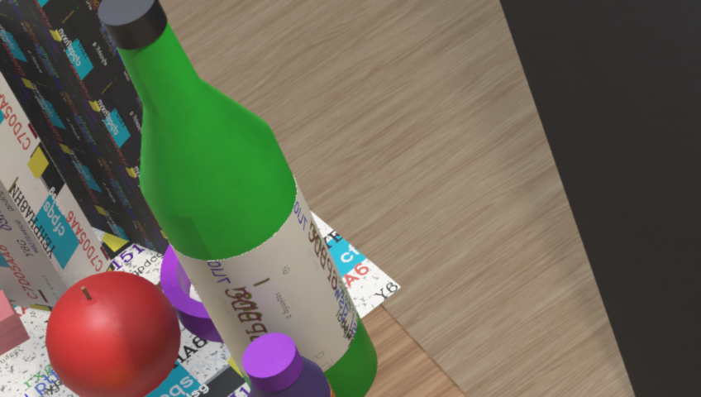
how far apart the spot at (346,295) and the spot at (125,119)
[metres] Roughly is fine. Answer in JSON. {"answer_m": 0.2}
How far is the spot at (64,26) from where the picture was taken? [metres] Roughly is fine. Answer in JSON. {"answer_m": 1.2}
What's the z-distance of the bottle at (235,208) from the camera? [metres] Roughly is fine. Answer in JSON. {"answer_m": 1.1}
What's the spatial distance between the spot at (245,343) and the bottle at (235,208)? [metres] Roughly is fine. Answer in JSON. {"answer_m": 0.1}
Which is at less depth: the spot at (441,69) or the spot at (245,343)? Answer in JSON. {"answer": "spot at (245,343)"}
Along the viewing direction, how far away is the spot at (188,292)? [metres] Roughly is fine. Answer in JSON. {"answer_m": 1.3}
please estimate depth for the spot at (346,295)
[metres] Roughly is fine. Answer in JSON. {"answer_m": 1.2}
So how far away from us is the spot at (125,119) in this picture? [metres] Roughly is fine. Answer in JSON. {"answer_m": 1.3}
